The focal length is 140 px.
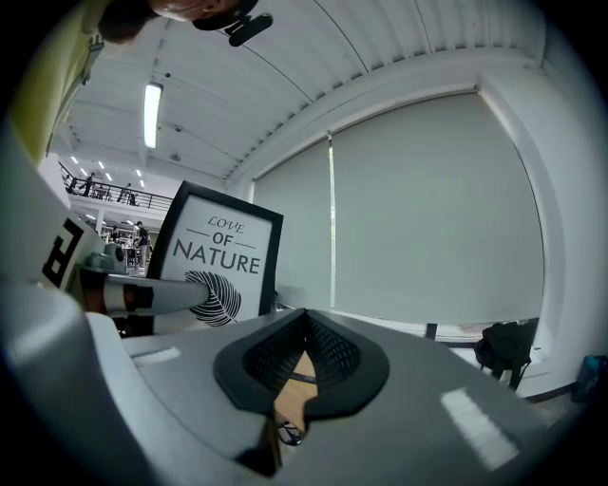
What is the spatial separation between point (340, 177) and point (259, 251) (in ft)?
4.705

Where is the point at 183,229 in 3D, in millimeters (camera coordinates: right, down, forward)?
(-140, -12, 136)

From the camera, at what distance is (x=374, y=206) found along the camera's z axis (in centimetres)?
112.7

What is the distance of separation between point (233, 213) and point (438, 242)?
1185 mm

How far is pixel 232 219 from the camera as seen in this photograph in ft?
0.569

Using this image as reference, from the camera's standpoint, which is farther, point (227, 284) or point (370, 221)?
point (370, 221)

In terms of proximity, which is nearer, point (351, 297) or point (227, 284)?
point (227, 284)

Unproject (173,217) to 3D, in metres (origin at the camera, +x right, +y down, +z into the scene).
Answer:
(-0.154, -0.025, 0.132)

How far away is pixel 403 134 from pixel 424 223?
850 mm

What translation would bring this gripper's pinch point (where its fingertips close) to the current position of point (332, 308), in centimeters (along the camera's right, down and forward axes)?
(26.7, 59.4, 115.6)

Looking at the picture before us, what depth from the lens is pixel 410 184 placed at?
3.082 ft

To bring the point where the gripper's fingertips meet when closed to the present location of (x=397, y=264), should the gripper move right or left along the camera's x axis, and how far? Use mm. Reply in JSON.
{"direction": "right", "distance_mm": 697}

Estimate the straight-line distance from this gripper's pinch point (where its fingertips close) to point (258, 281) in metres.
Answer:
0.084

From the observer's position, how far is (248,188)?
2.671 meters

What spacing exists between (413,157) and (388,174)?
0.268 metres

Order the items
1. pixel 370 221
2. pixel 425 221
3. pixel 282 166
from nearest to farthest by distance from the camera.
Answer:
pixel 425 221
pixel 370 221
pixel 282 166

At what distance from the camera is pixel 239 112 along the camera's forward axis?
4.879 feet

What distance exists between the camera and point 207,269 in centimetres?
14.2

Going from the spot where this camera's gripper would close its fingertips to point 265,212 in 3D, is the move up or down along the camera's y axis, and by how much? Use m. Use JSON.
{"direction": "up", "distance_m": 0.093}

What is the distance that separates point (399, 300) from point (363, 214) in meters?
0.757

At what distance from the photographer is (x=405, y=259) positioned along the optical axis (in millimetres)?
927

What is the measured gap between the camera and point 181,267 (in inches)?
4.98

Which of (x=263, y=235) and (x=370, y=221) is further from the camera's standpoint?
(x=370, y=221)

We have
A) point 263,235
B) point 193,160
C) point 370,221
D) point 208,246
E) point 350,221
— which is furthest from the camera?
point 193,160

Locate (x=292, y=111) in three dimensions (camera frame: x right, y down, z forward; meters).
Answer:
(-0.177, -1.714, 1.543)

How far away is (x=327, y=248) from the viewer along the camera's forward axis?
139.2 centimetres

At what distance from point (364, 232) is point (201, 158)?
323.8cm
